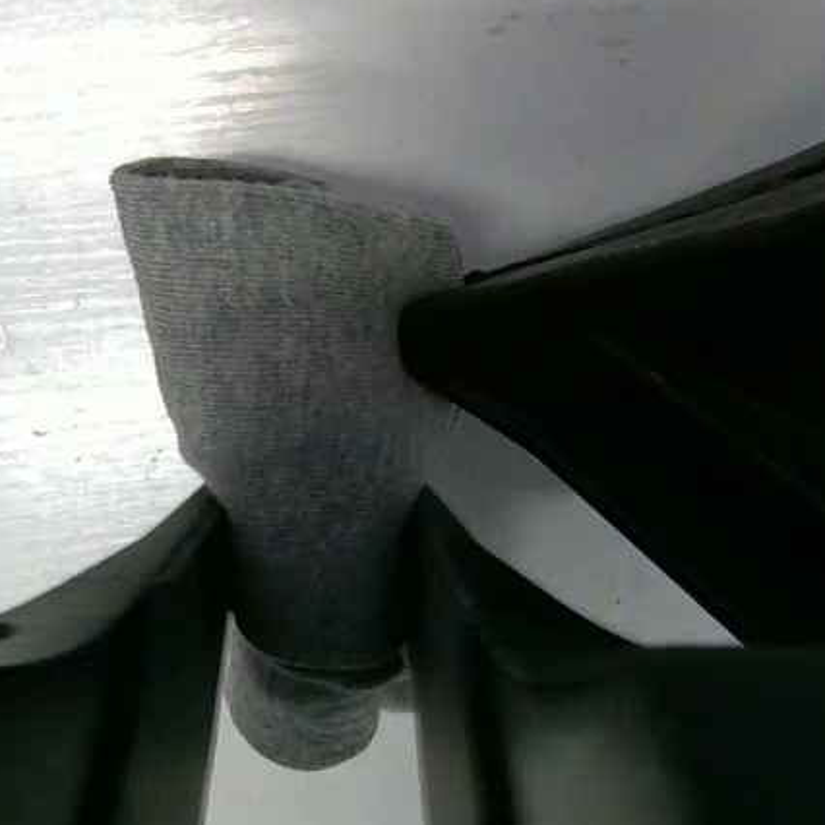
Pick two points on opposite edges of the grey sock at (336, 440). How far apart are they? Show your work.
Real size ≈ 4.4 cm
Edge pixels: (198, 471), (452, 415)
Size in the image = √((452 - 198)² + (471 - 415)²) = 260 px
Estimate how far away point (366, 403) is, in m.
0.12
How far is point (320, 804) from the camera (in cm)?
20.7
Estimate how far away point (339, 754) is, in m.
0.14
